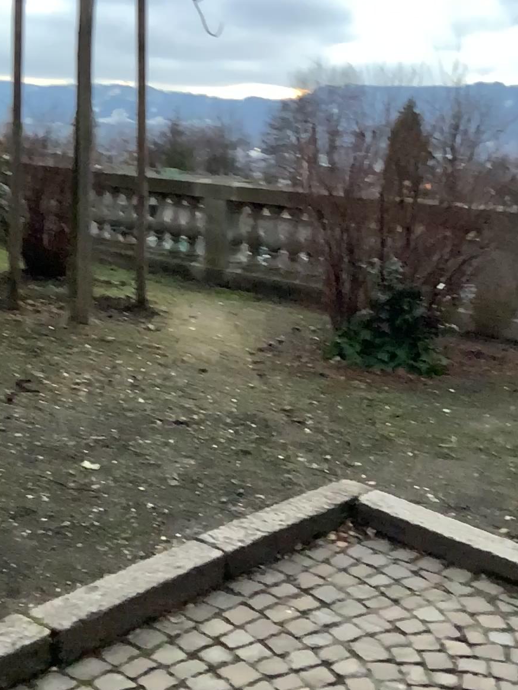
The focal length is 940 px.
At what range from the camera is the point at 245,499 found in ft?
11.8

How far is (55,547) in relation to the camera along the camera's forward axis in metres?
3.09

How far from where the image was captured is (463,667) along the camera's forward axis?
8.86ft

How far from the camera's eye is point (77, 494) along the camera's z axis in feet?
11.4

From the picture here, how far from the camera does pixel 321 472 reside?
3.92m

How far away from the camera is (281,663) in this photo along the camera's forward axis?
269 centimetres

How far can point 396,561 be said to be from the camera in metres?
3.37

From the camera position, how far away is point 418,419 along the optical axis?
4.65 metres

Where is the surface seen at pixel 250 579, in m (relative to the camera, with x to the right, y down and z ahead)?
(-0.03, 0.80, 3.17)

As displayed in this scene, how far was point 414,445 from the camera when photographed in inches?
169

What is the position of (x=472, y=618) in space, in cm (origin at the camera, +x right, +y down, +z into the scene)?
(68, 88, 298)
